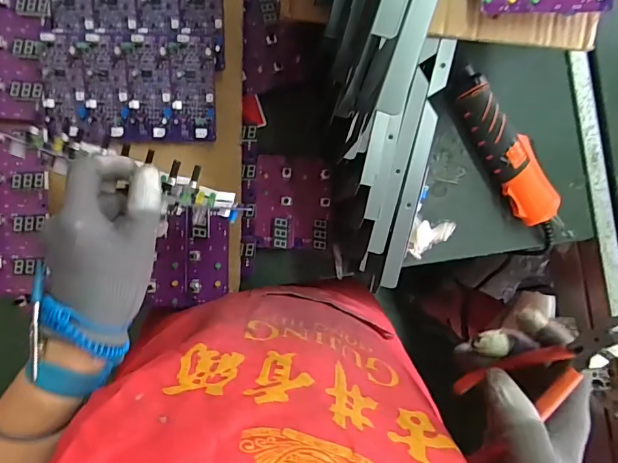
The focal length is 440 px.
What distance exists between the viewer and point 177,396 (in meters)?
0.265

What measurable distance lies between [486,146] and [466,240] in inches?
4.63

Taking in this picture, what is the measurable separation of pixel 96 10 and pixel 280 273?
0.361 meters

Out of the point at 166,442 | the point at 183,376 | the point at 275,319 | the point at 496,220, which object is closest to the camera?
the point at 166,442

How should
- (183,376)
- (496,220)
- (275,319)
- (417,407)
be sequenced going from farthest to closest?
(496,220) → (275,319) → (417,407) → (183,376)

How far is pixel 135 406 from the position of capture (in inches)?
10.00

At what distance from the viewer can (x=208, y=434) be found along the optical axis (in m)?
0.235

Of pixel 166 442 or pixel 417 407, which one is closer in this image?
pixel 166 442

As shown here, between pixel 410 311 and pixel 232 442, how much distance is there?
107.3cm

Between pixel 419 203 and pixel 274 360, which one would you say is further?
pixel 419 203

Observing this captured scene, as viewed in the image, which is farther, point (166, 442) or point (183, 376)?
point (183, 376)

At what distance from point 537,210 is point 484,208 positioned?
6.0cm

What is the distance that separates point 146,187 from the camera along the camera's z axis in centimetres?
28.9

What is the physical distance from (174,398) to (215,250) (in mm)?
236

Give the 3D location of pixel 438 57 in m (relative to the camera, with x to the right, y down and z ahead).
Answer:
(0.118, -0.160, 0.420)

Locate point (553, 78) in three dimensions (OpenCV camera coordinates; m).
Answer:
(0.307, -0.194, 0.592)

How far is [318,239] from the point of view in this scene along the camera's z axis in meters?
0.535

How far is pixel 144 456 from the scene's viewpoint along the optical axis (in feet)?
0.726

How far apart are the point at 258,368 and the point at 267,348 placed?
0.024 meters

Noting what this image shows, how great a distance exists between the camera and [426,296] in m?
1.216

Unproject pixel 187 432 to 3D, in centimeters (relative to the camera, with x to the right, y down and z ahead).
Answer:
(-6.6, 10.9, 23.7)

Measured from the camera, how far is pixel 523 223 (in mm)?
562

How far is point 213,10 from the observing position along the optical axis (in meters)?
0.471
